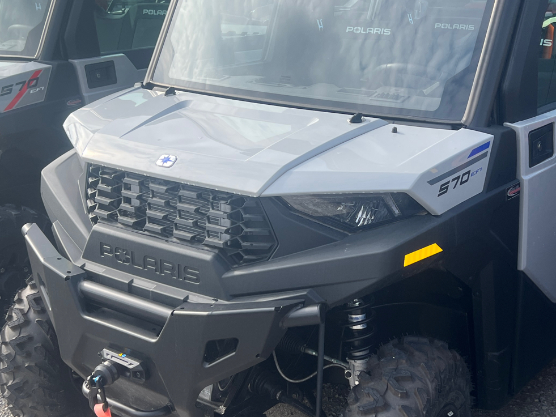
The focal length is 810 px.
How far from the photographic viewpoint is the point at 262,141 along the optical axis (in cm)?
249

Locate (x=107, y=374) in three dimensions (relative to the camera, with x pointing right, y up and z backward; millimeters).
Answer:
(-502, -491, -2422)

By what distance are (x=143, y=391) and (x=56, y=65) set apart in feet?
7.97

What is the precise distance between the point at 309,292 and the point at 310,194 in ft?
0.90

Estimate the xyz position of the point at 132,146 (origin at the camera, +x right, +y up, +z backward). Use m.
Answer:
(-0.45, 0.20, -2.56)

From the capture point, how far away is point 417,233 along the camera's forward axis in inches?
89.9

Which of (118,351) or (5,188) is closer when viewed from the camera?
(118,351)

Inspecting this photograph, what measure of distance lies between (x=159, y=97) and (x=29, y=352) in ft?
3.49

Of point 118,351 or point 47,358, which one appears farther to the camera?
point 47,358

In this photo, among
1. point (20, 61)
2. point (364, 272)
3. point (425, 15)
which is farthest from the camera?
point (20, 61)

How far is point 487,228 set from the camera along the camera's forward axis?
2579 mm

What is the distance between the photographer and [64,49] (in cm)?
444

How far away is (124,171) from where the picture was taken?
8.40ft

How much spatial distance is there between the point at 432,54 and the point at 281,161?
2.27 feet

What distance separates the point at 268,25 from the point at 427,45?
2.09 feet

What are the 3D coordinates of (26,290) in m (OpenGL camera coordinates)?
(-0.97, -0.31, -3.17)

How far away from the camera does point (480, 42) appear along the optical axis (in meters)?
2.55

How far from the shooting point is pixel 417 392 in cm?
240

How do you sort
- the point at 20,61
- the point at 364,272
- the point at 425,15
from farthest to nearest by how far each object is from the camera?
the point at 20,61, the point at 425,15, the point at 364,272

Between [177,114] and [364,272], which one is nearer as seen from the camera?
[364,272]

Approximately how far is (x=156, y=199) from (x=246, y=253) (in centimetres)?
34

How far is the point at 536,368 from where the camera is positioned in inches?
122

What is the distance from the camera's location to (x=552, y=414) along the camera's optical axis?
3535 mm
